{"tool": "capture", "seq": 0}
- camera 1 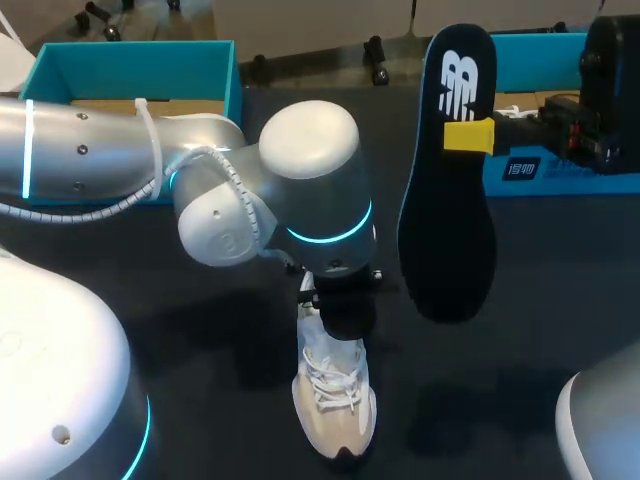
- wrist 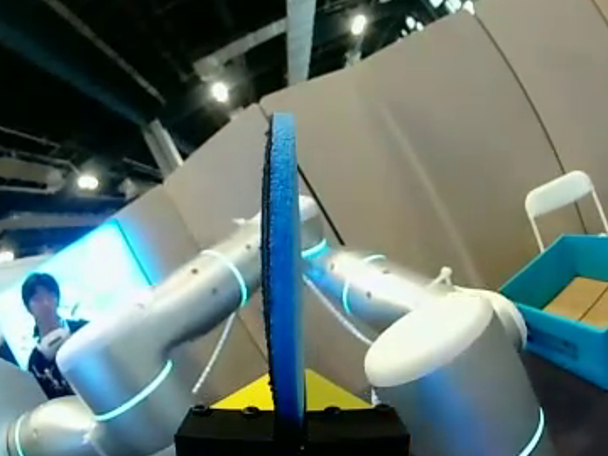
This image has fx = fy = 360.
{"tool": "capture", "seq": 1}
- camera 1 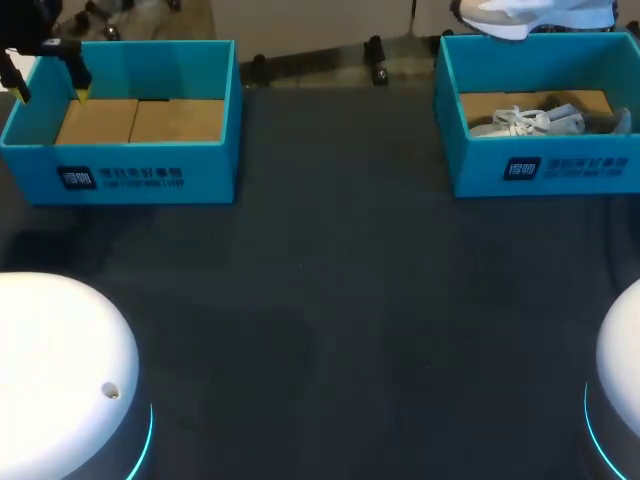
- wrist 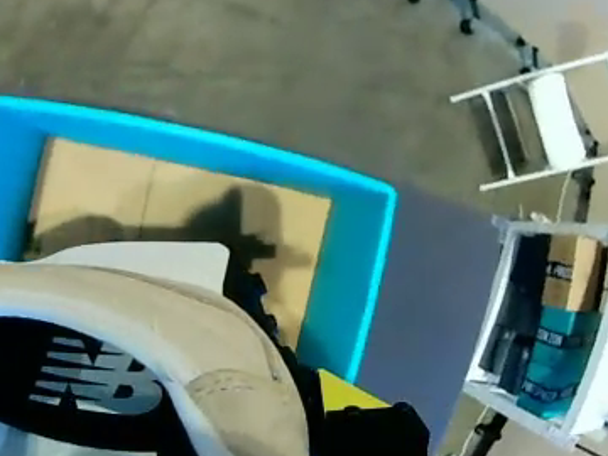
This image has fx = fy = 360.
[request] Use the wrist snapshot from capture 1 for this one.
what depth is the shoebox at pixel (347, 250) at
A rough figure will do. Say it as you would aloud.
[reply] thirty-six centimetres
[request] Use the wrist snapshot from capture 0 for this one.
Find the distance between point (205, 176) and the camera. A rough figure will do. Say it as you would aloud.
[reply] one hundred ninety centimetres
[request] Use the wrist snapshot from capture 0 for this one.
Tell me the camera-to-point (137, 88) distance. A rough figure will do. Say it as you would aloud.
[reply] four hundred ninety-three centimetres
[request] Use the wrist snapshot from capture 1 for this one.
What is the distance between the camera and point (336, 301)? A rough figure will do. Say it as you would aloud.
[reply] thirty-five centimetres
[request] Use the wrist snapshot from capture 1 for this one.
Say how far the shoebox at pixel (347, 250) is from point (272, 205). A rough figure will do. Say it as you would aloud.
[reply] eleven centimetres
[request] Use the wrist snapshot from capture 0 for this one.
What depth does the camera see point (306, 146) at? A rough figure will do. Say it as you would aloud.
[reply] one hundred seventy-four centimetres
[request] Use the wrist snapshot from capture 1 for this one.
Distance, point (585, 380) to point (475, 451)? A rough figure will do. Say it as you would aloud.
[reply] one hundred six centimetres
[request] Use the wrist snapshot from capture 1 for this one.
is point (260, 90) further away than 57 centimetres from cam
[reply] yes
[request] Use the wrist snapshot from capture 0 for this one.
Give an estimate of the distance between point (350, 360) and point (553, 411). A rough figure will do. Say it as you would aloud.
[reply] one hundred thirty-seven centimetres
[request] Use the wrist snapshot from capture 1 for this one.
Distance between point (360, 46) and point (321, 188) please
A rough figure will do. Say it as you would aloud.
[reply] one hundred seventeen centimetres
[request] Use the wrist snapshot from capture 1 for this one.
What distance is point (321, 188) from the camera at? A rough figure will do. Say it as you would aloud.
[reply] thirty-seven centimetres
